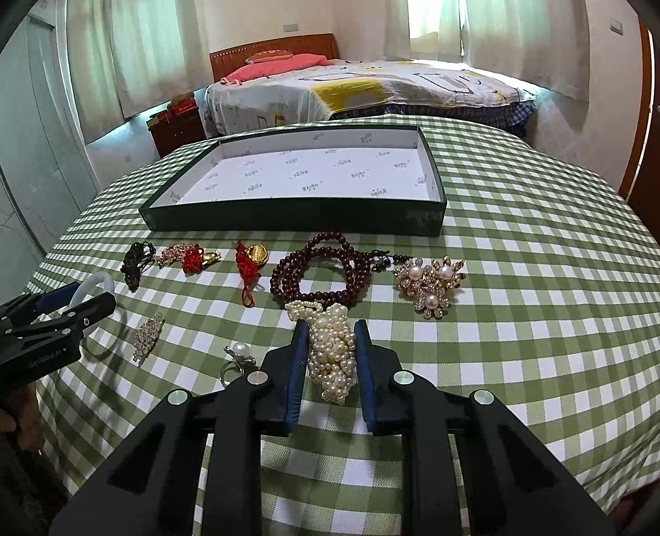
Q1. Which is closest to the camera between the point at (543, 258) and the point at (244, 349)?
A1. Between the point at (244, 349) and the point at (543, 258), the nearer to the camera turns out to be the point at (244, 349).

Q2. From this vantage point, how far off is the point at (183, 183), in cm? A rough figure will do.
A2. Along the camera's viewing axis, the point at (183, 183) is 32 cm out.

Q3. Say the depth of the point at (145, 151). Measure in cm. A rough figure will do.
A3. The camera is separated from the point at (145, 151) by 188 cm.

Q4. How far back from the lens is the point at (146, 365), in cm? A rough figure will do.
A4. The range from the camera to the point at (146, 365) is 15 cm.

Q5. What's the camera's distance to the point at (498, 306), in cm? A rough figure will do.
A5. The depth of the point at (498, 306) is 15 cm.

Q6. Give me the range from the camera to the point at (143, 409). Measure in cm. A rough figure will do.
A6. The range from the camera to the point at (143, 409) is 12 cm.

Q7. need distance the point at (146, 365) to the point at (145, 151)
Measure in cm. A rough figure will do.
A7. The point at (146, 365) and the point at (145, 151) sit about 266 cm from each other.

